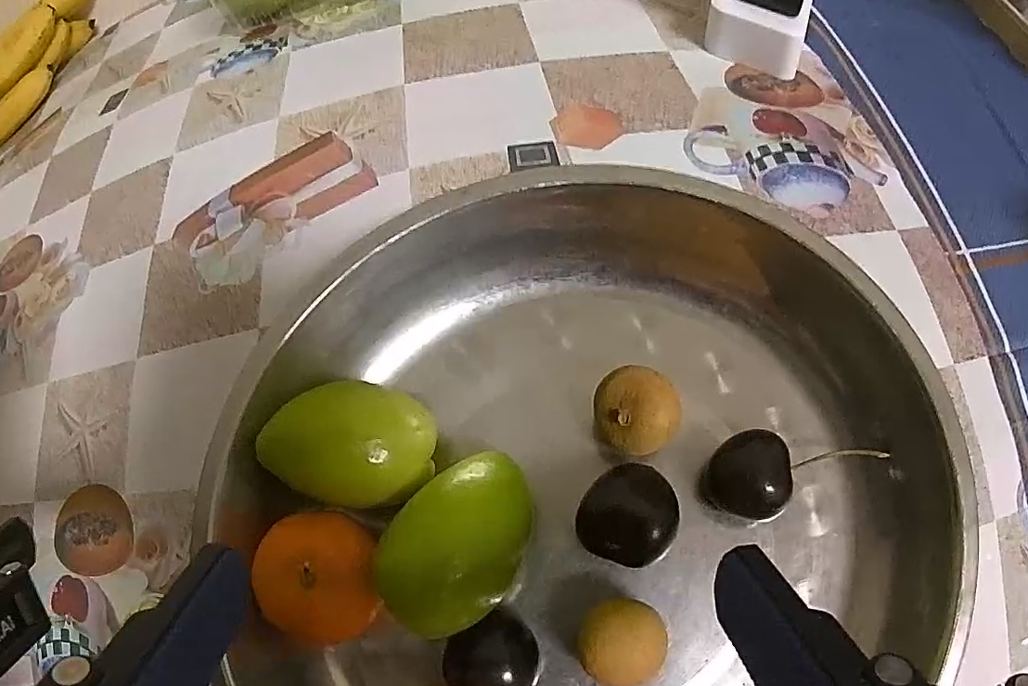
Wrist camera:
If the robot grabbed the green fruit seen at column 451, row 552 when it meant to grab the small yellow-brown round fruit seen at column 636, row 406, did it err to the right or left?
left
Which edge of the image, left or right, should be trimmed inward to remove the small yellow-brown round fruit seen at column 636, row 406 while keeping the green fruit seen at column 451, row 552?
right
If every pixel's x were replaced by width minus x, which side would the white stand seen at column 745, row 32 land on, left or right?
left
